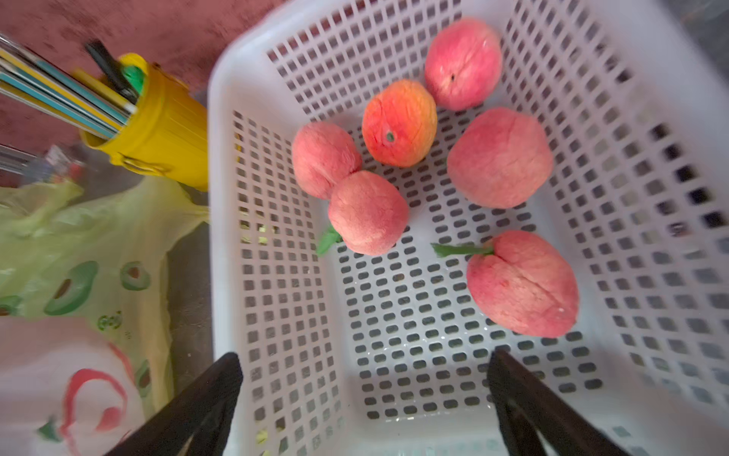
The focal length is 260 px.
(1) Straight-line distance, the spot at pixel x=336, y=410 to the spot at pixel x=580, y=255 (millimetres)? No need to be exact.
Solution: Around 213 millimeters.
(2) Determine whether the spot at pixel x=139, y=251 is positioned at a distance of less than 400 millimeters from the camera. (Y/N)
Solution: Y.
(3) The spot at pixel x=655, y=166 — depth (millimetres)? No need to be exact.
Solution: Roughly 126 millimeters from the viewpoint.
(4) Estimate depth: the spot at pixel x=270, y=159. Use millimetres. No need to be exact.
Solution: Around 234 millimeters.
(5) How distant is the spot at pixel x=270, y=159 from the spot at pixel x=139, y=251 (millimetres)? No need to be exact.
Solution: About 207 millimeters.
